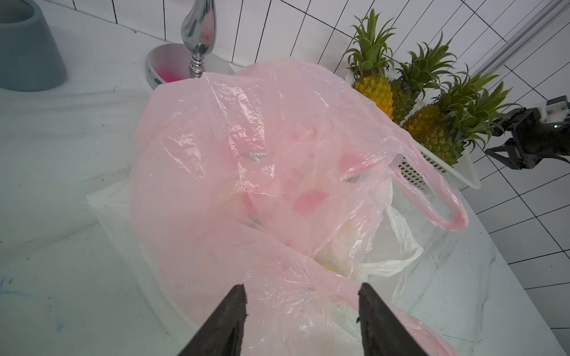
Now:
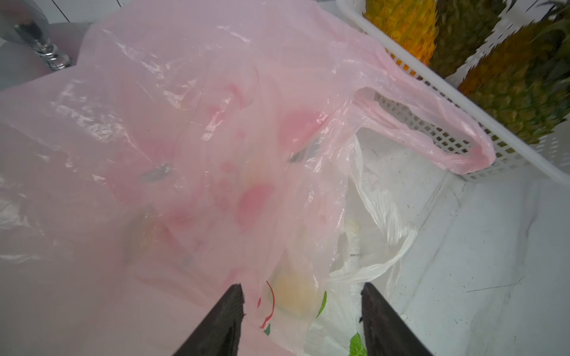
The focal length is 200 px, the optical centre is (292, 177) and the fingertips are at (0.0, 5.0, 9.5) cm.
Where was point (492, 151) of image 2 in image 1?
[466, 216]
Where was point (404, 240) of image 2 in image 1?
[416, 251]
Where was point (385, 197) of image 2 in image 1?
[403, 222]
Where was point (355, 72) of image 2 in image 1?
[397, 145]
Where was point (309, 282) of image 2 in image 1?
[346, 266]
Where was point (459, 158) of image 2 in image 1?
[445, 219]
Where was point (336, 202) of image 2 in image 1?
[377, 212]
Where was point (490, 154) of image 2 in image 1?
[466, 218]
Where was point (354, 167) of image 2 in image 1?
[387, 196]
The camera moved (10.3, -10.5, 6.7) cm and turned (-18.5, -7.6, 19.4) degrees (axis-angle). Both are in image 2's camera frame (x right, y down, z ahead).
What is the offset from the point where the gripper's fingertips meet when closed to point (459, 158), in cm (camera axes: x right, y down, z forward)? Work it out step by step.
In image 1: (445, 219)
Lens distortion: small, but non-square pixels can throw off triangulation
Depth by eye ≈ 20.4 cm
Right of the camera = (x - centre x) × depth / focal length = (459 - 292) × 20.4 / 200 = 17.0 cm
Down from the camera = (y - centre y) × depth / focal length = (158 - 177) × 20.4 / 200 = -1.9 cm
Offset = (right, down, depth) - fingertips = (17.0, -1.9, 20.4) - (0.0, 5.0, 9.5) = (17.0, -6.9, 10.9) cm
Between the fingers? no
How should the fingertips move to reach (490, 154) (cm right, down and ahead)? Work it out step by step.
In image 1: (466, 218)
Lens distortion: small, but non-square pixels can throw off triangulation
Depth by eye ≈ 17.9 cm
Right of the camera = (x - centre x) × depth / focal length = (490 - 292) × 17.9 / 200 = 17.7 cm
Down from the camera = (y - centre y) × depth / focal length = (154 - 177) × 17.9 / 200 = -2.1 cm
Offset = (right, down, depth) - fingertips = (17.7, -2.1, 17.9) - (0.0, 5.0, 9.5) = (17.7, -7.1, 8.4) cm
Between the fingers? no
